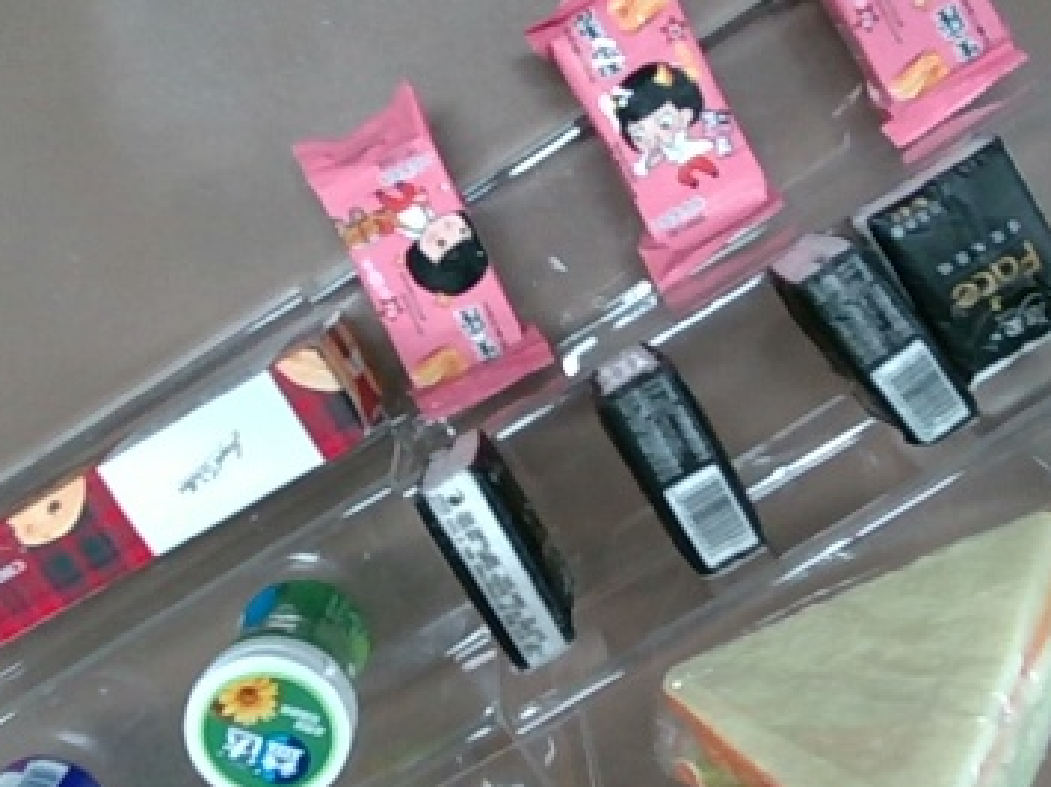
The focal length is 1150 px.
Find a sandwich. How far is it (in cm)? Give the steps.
Pixel: (874, 726)
Edges: (757, 631), (1043, 751)
Span in pixels = sqrt((1043 - 757)^2 + (751 - 631)^2) = 310 px
Physical span: about 8.9 cm
Distance from the camera = focal length * physical span / span in pixels = 1150 * 8.9 / 310 = 33.0 cm
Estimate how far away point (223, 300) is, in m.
0.51
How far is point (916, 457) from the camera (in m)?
0.52
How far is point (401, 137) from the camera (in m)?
0.44
